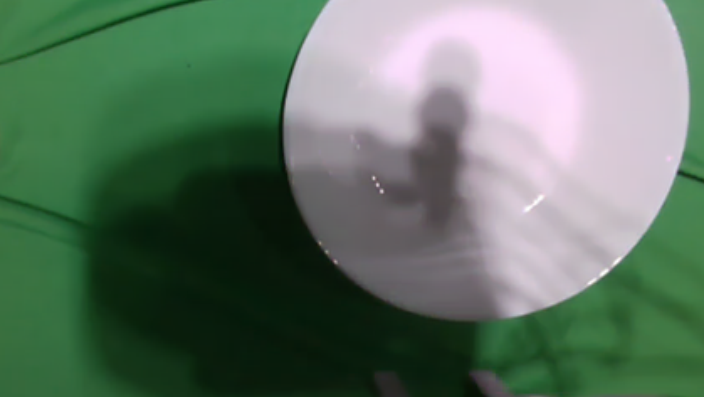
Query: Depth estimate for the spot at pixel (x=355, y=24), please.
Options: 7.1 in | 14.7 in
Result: 14.7 in
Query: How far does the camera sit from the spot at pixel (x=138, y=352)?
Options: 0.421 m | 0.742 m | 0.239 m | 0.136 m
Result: 0.421 m
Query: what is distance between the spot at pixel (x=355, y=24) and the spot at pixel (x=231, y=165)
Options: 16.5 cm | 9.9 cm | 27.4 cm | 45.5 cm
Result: 9.9 cm
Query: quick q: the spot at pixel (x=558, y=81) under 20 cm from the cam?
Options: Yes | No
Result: No
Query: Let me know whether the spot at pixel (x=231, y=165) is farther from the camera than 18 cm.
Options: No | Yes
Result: Yes
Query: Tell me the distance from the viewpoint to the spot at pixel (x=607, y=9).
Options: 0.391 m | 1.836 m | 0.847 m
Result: 0.391 m
